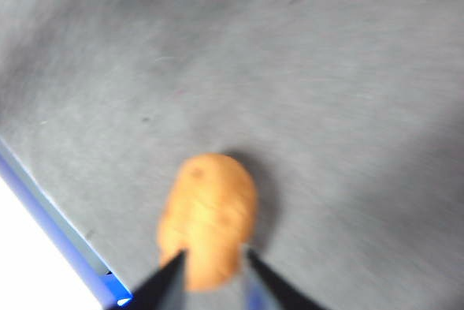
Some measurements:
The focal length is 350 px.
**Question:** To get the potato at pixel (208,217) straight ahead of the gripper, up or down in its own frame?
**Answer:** down

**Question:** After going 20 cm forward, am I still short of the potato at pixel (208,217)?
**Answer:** no

